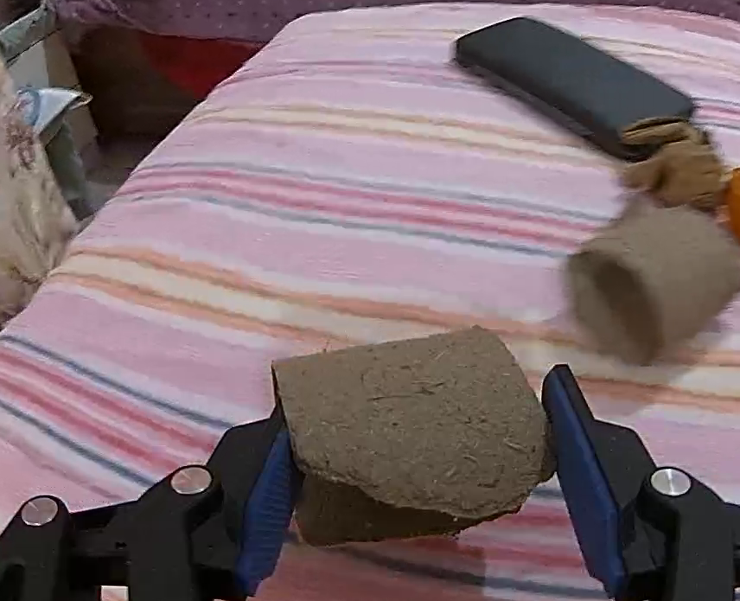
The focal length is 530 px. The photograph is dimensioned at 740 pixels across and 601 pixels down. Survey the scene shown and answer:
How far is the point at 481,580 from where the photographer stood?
0.131 m

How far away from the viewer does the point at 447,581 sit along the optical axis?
5.24 inches

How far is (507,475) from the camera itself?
10.4cm

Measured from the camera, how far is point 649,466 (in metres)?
0.078

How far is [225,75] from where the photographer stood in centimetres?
104.1

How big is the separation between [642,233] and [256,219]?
16.7 centimetres

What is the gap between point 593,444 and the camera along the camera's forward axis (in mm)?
85

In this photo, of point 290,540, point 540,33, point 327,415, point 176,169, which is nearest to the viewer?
point 327,415

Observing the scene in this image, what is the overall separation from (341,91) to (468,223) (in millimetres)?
148

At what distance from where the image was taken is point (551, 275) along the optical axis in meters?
0.205

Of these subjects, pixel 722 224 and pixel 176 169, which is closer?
pixel 722 224

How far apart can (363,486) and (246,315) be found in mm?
120

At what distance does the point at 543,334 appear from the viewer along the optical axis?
0.612 feet

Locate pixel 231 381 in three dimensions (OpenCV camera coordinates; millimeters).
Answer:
(-50, 29, 186)

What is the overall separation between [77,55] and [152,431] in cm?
133.7

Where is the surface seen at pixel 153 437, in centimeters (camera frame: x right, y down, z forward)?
(-7.6, 4.8, 17.1)

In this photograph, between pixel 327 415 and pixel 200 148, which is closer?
pixel 327 415

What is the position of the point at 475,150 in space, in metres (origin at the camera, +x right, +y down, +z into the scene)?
(0.054, -0.077, 0.266)

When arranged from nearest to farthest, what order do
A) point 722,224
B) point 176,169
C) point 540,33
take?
point 722,224
point 176,169
point 540,33

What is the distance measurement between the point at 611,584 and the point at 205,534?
0.059 metres

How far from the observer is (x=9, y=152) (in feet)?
1.153

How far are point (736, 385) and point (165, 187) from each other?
0.282 metres

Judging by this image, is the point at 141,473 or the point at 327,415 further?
the point at 141,473
